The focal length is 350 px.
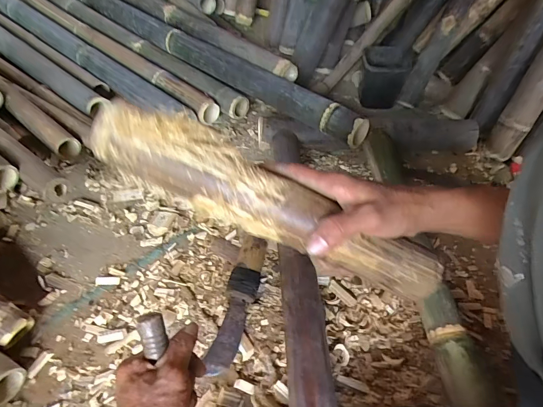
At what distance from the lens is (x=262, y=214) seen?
32.9 cm

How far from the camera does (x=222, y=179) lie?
32.3cm

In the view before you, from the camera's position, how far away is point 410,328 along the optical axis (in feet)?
1.833

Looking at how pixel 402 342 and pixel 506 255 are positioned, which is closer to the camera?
pixel 506 255

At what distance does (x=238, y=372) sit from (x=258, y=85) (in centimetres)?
57.7

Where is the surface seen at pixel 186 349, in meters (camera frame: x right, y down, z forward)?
(-0.086, 0.147, 0.351)

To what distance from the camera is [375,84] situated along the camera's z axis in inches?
34.12

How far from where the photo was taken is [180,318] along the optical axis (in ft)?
1.828

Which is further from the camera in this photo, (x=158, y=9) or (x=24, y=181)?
(x=158, y=9)

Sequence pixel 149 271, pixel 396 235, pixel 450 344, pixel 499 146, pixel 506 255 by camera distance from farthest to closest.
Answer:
pixel 499 146 → pixel 149 271 → pixel 450 344 → pixel 396 235 → pixel 506 255

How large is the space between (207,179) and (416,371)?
1.434 feet

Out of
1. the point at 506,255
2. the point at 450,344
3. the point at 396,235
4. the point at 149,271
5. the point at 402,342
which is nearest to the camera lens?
the point at 506,255

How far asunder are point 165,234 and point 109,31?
75.9 centimetres

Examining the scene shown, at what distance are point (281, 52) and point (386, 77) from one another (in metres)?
0.396

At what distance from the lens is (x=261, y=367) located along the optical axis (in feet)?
1.669

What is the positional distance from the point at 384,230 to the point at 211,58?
0.698m

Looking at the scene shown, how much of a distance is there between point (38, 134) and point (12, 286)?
0.974 feet

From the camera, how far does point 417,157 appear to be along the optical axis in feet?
2.640

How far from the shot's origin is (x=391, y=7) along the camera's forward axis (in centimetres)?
94.5

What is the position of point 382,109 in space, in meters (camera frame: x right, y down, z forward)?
(0.300, -0.255, 0.942)

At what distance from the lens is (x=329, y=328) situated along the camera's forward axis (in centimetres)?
54.9

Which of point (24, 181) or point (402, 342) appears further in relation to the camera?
point (24, 181)

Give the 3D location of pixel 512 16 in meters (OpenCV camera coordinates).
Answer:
(0.591, -0.458, 0.853)
